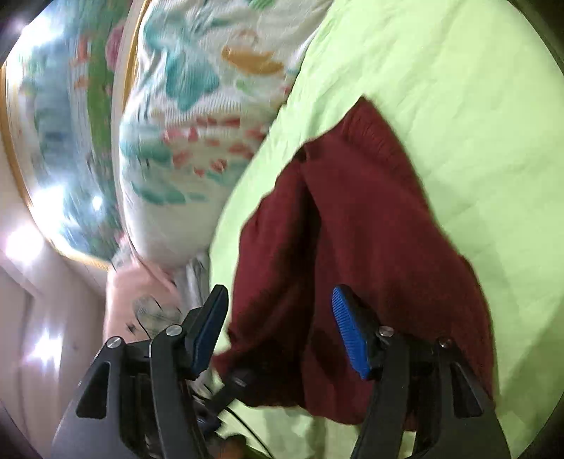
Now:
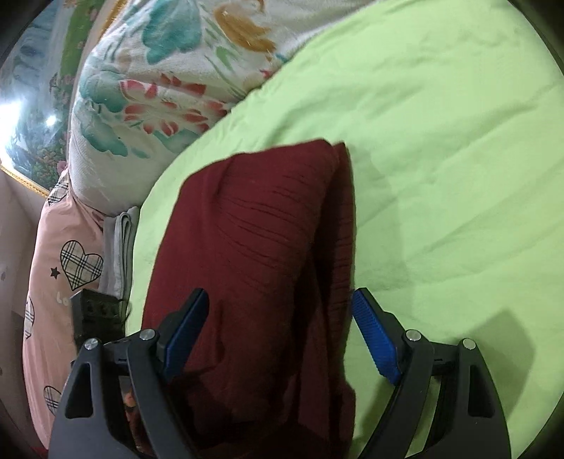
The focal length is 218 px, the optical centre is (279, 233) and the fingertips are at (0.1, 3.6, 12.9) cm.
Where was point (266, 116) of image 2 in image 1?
[299, 119]
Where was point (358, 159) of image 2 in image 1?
[380, 102]
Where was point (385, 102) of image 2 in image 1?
[380, 56]
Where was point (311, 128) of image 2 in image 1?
[339, 103]
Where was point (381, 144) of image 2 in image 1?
[391, 83]
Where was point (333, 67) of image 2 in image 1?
[333, 56]
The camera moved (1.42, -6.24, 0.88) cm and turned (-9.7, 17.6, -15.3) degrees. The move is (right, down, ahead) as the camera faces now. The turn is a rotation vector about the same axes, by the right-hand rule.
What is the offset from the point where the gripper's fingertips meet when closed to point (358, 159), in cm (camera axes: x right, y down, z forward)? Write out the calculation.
Match in image 1: (380, 102)
Lens distortion: too large to triangulate
Depth by eye ≈ 13.9 cm
Right of the camera ≈ 5.5 cm
Down from the camera ≈ -5.2 cm
Offset = (right, down, depth) - fingertips = (5.5, -5.2, 13.9) - (0.1, 3.6, 12.9) = (5.4, -8.8, 1.0) cm
Between the fingers? no
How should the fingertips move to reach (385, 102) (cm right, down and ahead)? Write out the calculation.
Match in image 1: (380, 56)
Lens distortion: too large to triangulate
Depth by eye ≈ 12.9 cm
Right of the camera ≈ 8.0 cm
Down from the camera ≈ -10.0 cm
Offset = (right, down, depth) - fingertips = (8.0, -10.0, 12.9) - (0.1, 3.6, 12.9) = (7.9, -13.6, 0.0) cm
Between the fingers? no
